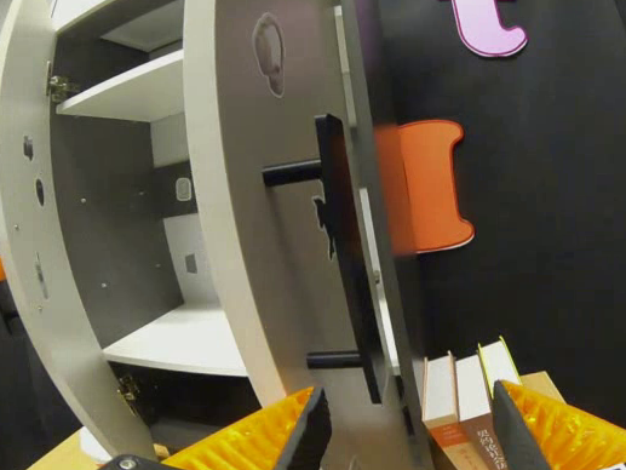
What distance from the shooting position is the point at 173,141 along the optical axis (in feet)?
2.51

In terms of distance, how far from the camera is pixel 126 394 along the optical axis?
0.59 m

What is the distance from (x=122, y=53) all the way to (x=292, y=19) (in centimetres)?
64.6

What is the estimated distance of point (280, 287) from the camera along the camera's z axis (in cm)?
16.8

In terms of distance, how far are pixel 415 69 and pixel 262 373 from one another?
31.62 inches

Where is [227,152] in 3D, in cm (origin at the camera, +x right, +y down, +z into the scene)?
(-3.2, -3.3, 13.6)

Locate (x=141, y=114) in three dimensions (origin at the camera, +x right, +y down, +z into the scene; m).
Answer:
(-0.345, -0.250, 0.668)

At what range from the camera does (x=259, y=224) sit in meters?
0.16

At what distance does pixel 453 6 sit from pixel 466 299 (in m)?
0.78

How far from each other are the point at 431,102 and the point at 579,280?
57.5cm

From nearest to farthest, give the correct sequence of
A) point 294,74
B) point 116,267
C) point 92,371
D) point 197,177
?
1. point 197,177
2. point 294,74
3. point 92,371
4. point 116,267

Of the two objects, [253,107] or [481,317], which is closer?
[253,107]

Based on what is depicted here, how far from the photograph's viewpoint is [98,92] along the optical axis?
0.48 m

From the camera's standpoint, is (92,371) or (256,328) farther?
(92,371)

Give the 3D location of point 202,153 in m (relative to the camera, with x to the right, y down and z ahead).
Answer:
(-0.041, -0.032, 0.135)

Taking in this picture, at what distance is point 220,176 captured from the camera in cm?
13.5

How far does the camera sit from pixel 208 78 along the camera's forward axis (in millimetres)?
129

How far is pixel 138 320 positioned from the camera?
27.88 inches

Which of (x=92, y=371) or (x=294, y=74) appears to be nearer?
(x=294, y=74)

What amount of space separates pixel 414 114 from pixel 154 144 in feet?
1.88

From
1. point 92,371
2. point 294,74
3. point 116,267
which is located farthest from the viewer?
point 116,267

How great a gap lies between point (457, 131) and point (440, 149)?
0.06 meters

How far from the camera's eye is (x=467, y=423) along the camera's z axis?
1.230 ft
